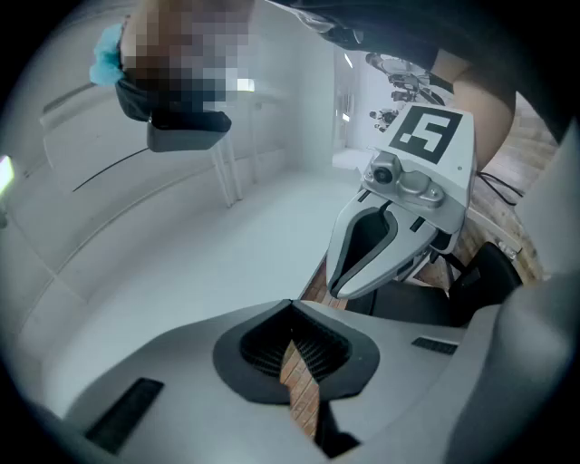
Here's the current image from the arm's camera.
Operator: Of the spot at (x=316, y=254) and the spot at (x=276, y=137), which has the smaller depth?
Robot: The spot at (x=316, y=254) is closer.
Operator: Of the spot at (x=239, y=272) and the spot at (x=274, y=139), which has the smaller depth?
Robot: The spot at (x=239, y=272) is closer.
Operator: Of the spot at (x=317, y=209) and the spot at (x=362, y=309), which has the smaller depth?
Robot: The spot at (x=362, y=309) is closer.
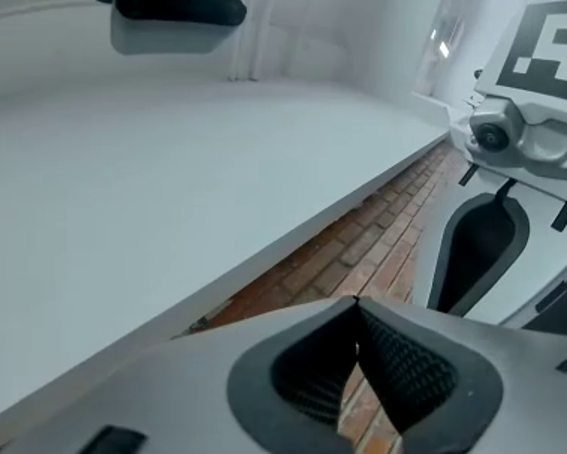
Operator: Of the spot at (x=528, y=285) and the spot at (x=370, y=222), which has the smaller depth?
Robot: The spot at (x=528, y=285) is closer.
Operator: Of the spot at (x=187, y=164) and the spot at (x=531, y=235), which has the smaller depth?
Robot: The spot at (x=531, y=235) is closer.
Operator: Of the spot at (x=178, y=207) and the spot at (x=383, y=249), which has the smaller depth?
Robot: The spot at (x=178, y=207) is closer.
